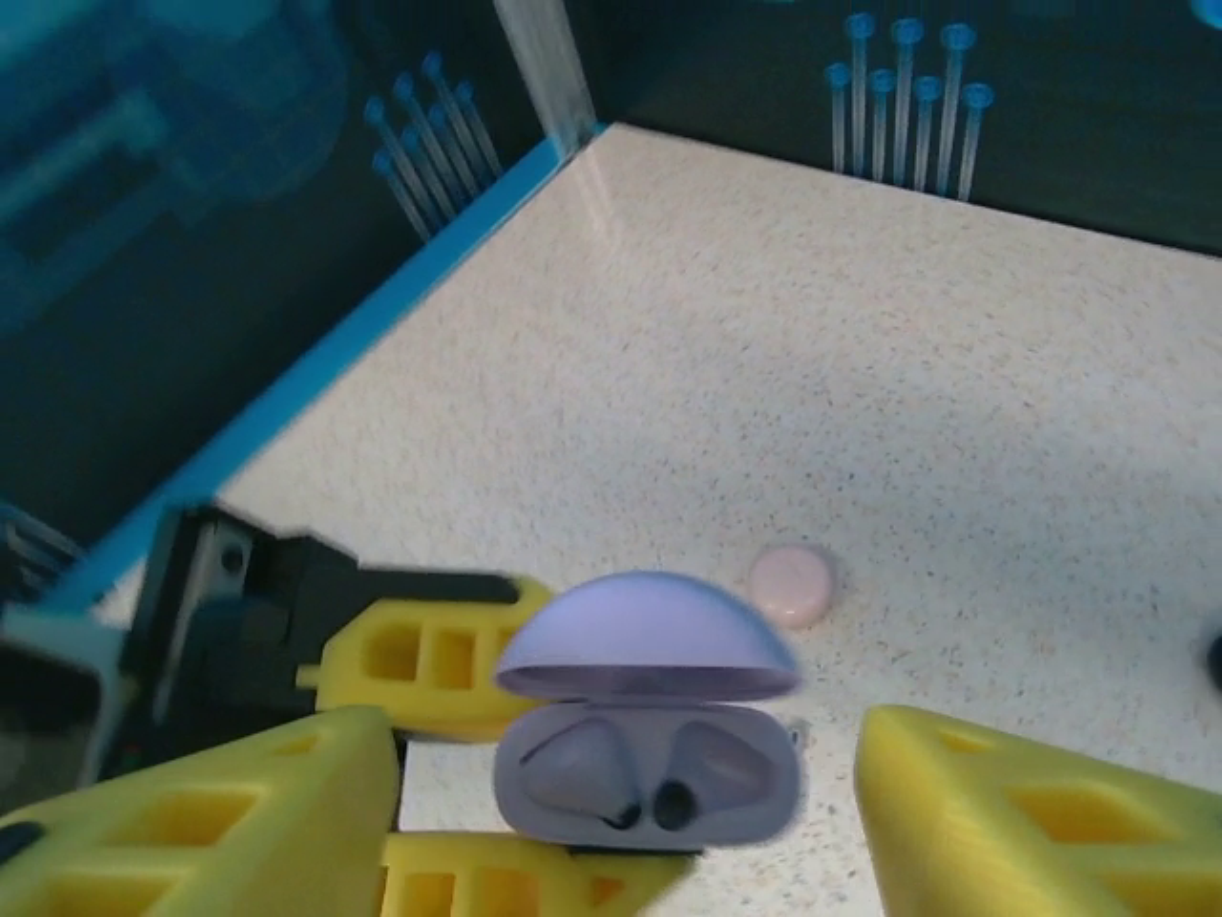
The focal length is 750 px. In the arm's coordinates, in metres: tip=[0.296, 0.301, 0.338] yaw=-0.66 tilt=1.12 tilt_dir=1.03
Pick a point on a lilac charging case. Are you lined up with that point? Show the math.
Lilac charging case: pixel (648, 774)
Going straight down, the gripper lands at: (661, 787)
Gap right in the picture ≈ -0.001 m
Gap up in the picture ≈ 0.002 m
Picture right, in the arm's axes = (cos(yaw), sin(yaw)) = (cos(-0.66), sin(-0.66)) = (0.790, -0.613)
Picture up, in the arm's axes = (-sin(yaw), cos(yaw)) = (0.613, 0.790)
Move = gap right * picture right + gap up * picture up = -0.001 * (0.790, -0.613) + 0.002 * (0.613, 0.790) = (0.000, 0.002) m
Target = tip + move = (0.296, 0.301) + (0.000, 0.002) = (0.296, 0.303) m
Length of the move = sqrt(0.000^2 + 0.002^2) = 0.002 m
Lined up (within 0.02 m)? 0.002 < 0.02, so yes
